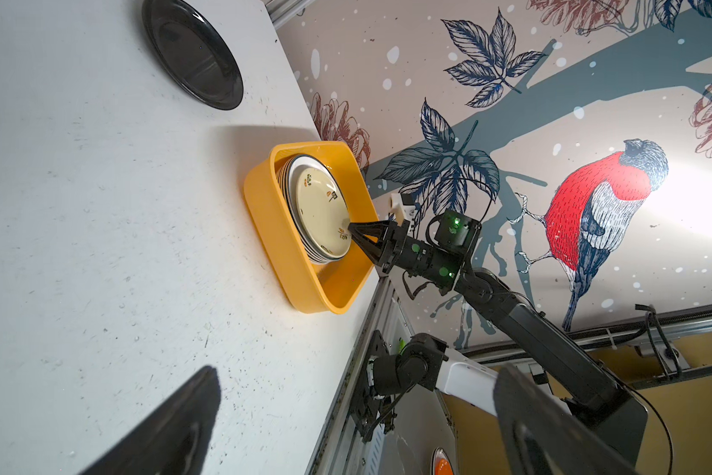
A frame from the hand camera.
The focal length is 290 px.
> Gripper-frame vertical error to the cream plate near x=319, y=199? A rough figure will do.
Down 123 mm.
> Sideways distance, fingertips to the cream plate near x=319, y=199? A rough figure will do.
Left 59 mm.
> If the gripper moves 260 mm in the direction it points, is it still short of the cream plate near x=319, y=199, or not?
Yes.
